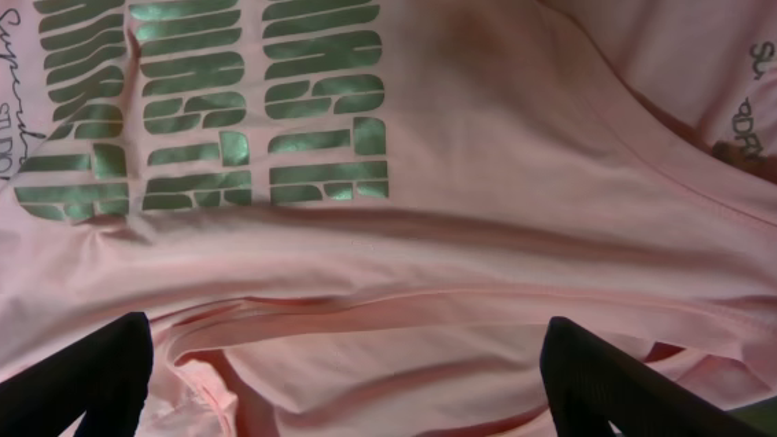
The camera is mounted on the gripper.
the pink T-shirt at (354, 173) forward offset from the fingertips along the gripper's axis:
13.8 centimetres
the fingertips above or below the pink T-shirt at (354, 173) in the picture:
below
